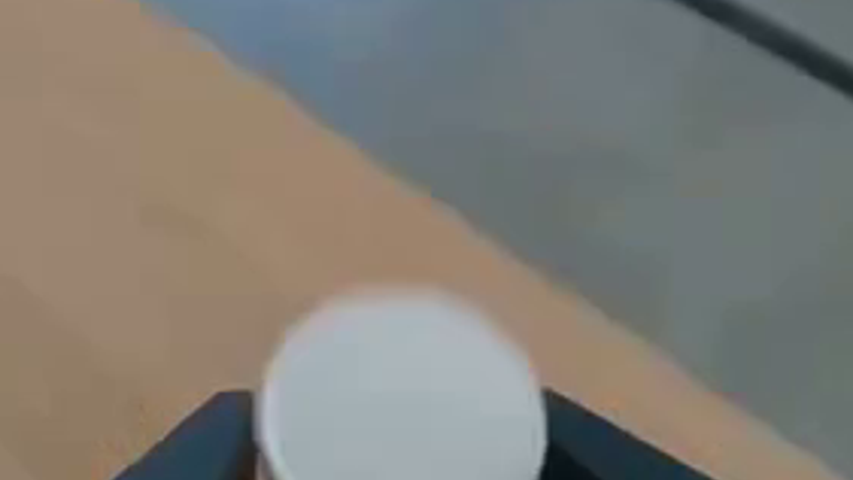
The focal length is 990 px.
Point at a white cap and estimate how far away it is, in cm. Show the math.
Position in the image: (402, 435)
Endpoints: (259, 428), (544, 428)
Size in the image = 544 - 259 = 285 px
Real size ≈ 2.5 cm
Depth = focal length × real size / size in the image = 990 × 2.5 / 285 = 8.7 cm
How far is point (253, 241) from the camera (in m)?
0.173
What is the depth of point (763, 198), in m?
1.347
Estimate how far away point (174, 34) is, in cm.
19.9
